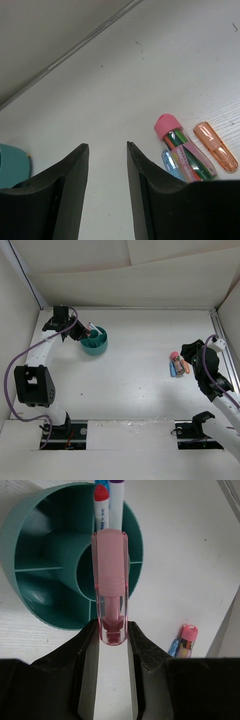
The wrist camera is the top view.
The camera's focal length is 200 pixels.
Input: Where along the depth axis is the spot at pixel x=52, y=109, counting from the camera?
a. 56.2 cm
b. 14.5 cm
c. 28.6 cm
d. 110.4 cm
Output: a.
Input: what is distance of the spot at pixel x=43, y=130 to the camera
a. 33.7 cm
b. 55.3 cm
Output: b.
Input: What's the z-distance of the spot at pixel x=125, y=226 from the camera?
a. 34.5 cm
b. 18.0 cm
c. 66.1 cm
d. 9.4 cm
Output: a.
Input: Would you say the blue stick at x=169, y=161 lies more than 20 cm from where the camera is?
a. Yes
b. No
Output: a.
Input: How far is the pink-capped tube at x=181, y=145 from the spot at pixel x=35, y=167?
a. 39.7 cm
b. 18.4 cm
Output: a.
